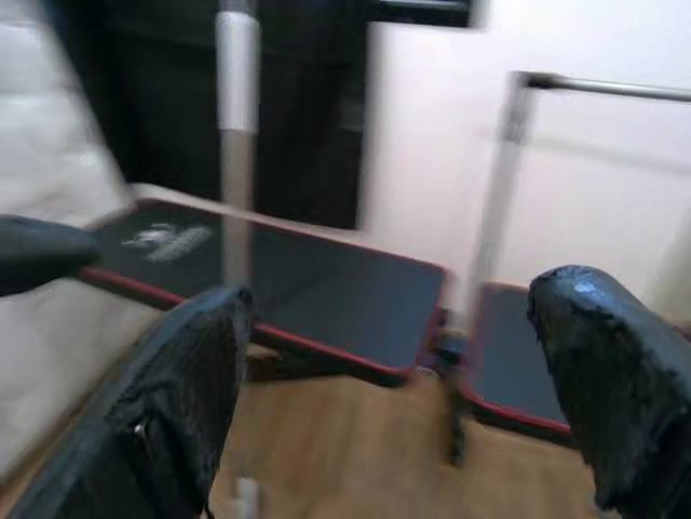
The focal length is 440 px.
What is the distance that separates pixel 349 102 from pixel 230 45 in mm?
412

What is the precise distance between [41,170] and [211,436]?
1069 mm

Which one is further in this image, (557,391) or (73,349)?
(73,349)

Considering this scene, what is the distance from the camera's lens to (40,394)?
0.913 m

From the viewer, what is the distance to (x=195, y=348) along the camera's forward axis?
76 millimetres

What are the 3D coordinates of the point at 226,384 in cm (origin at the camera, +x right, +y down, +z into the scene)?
(-2.4, 2.6, 8.7)

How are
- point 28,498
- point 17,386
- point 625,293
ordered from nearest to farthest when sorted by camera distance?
1. point 28,498
2. point 625,293
3. point 17,386

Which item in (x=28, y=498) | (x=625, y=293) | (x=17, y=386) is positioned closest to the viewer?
(x=28, y=498)

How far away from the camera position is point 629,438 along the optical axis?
2.72 inches

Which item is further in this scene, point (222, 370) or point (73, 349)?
point (73, 349)

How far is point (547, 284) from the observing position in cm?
9.4

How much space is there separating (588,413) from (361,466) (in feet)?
3.428

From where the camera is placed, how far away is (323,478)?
0.990 metres

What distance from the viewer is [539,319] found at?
0.097 metres

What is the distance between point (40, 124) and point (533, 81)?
3.286 feet

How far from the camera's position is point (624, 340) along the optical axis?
0.072 metres

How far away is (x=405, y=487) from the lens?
0.965 metres

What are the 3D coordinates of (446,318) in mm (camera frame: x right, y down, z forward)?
(197, 124, 856)

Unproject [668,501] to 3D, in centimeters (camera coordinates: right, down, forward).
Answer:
(4.9, 3.8, 6.7)

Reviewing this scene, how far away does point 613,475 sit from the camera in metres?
0.072

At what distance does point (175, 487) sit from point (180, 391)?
15 mm

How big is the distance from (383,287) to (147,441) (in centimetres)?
81.6
